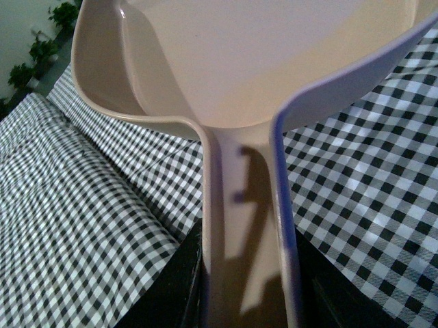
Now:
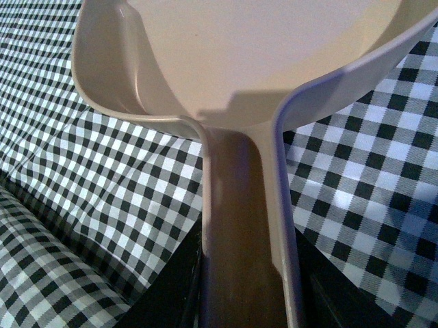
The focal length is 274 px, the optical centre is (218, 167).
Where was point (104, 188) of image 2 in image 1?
[199, 199]
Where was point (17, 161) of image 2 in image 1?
[137, 169]
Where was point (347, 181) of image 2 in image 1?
[375, 225]
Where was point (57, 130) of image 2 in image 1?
[170, 152]
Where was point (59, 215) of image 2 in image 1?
[163, 212]
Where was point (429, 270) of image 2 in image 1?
[424, 295]
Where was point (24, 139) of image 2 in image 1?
[145, 154]
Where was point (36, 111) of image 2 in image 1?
[156, 136]
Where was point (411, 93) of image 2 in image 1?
[431, 173]
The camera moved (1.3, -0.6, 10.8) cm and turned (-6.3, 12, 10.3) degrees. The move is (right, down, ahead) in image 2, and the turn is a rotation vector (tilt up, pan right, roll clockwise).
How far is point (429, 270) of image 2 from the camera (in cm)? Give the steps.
Same point in image 1: (424, 295)
Lens distortion: small
With the camera's turn undone = (424, 295) rotated by (6.3, -12, -10.3) degrees = (354, 219)
Parallax in x = 354 - 429 = -75 px
Pixels from centre = 354 - 218 = 136 px
Depth = (focal length * move right - pixels from centre * move ahead) / parallax = (274 * 1.3 - 136 * 10.8) / (-75) = (356.2 - 1468.8) / (-75) = -1112.6 / (-75) = 14.8 cm
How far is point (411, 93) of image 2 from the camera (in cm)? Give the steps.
Same point in image 1: (431, 173)
Lens distortion: small
With the camera's turn undone = (431, 173) rotated by (6.3, -12, -10.3) degrees = (348, 115)
Parallax in x = 348 - 411 = -63 px
Pixels from centre = 348 - 218 = 130 px
Depth = (focal length * move right - pixels from centre * move ahead) / parallax = (274 * 1.3 - 130 * 10.8) / (-63) = (356.2 - 1404) / (-63) = -1047.8 / (-63) = 16.6 cm
